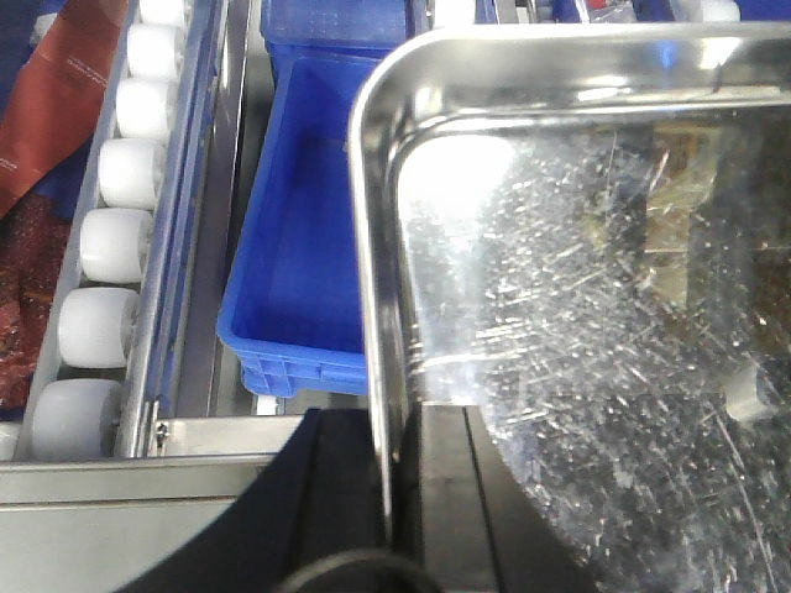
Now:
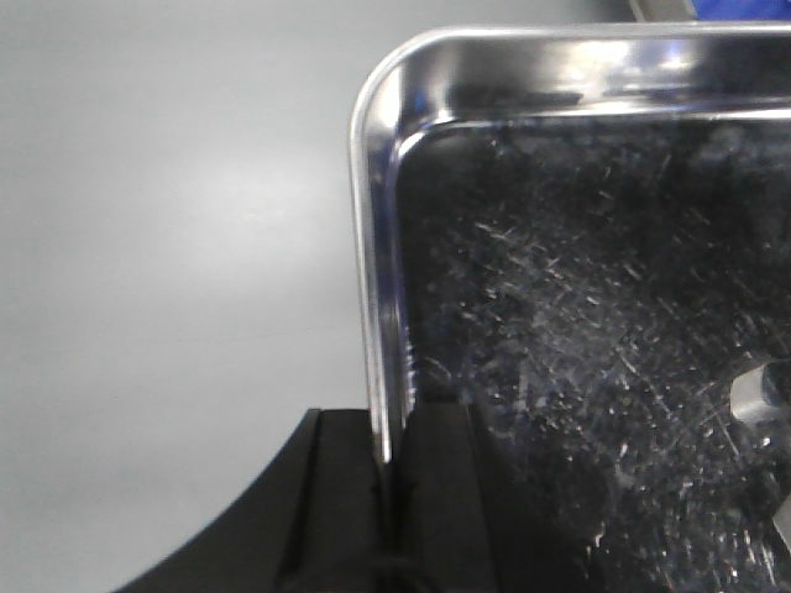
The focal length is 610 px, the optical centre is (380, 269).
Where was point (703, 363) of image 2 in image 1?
[702, 362]
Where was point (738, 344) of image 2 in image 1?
[736, 343]
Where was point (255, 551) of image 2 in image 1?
on the gripper
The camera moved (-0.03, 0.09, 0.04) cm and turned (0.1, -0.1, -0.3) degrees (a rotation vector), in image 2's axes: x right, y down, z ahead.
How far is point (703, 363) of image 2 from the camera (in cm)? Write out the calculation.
Match in image 1: (702, 362)
Lens distortion: small
Corrected for the turn = (702, 362) rotated by (-0.1, 0.1, 0.3) degrees = (703, 365)
Shift in y = 365 - 363 = 2 px, too small to triangulate
Depth ≈ 13.9 cm
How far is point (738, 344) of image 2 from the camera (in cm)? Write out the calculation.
Match in image 1: (736, 343)
Lens distortion: small
Corrected for the turn = (736, 343) rotated by (-0.1, 0.1, 0.3) degrees = (737, 346)
Shift in y = 346 - 344 = 2 px, too small to triangulate
Depth ≈ 14.5 cm
